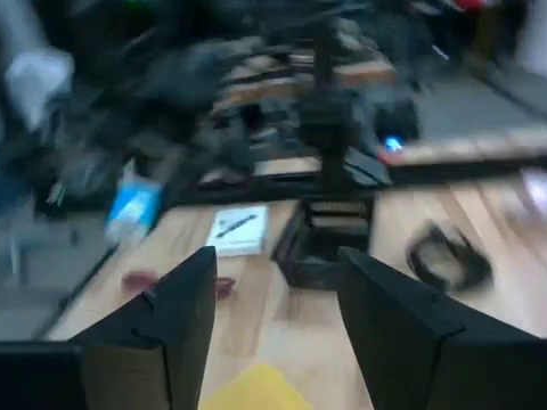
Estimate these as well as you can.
Question: Does the point at (328, 272) lie beyond 310 mm of the camera? (yes/no)
Answer: yes

Question: How far does the camera sit from the point at (40, 270) in mm? Leave out the unit.
Answer: 2138

Question: Which is farther out, the point at (437, 62) or the point at (452, 199)?
Answer: point at (437, 62)

Question: is the point at (482, 107) closer than 4100 mm to the camera
(yes/no)
Answer: yes

Question: how far is it the point at (75, 367) to the point at (385, 239)
Use mm. Leave out the unit.
Answer: 519

Question: Find the distance between the point at (385, 239) and the camera. Use mm. Leave out the unit.
Answer: 522

Question: Determine whether the point at (75, 367) is located at a distance greater than 20 mm from the camera. (yes/no)
Answer: yes

